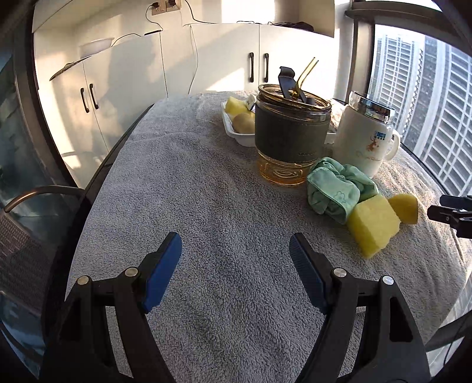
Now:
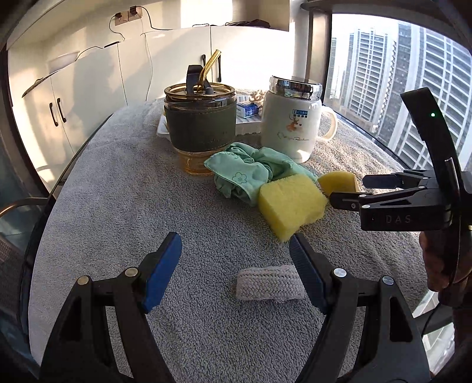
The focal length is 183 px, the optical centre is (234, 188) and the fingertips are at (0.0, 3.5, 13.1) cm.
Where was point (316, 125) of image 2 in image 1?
[387, 146]
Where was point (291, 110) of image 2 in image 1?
[373, 132]
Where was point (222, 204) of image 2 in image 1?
[312, 219]
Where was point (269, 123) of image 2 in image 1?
[348, 139]
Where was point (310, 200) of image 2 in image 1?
[393, 222]
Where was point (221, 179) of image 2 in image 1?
[321, 196]
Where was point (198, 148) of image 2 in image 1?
[292, 158]
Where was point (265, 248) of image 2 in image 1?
[355, 264]
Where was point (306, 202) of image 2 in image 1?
[390, 224]
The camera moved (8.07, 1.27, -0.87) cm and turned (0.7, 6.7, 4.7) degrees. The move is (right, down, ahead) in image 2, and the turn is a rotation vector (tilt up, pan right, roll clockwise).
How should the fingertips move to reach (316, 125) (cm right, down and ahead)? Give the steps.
In image 1: (387, 146)
Lens distortion: too large to triangulate
Estimated depth: about 22.9 cm
Right of the camera: about 11.7 cm
Down from the camera: about -9.0 cm
Offset = (right, down, depth) - fingertips = (11.7, -9.0, 22.9) - (0.0, 3.5, 13.1) = (11.7, -12.5, 9.8) cm
Is that point where the fingertips would close? no
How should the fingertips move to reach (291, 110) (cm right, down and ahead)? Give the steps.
In image 1: (373, 132)
Lens distortion: too large to triangulate
Estimated depth: about 20.9 cm
Right of the camera: about 7.2 cm
Down from the camera: about -9.9 cm
Offset = (right, down, depth) - fingertips = (7.2, -9.9, 20.9) - (0.0, 3.5, 13.1) = (7.2, -13.4, 7.8) cm
Is that point where the fingertips would close? no
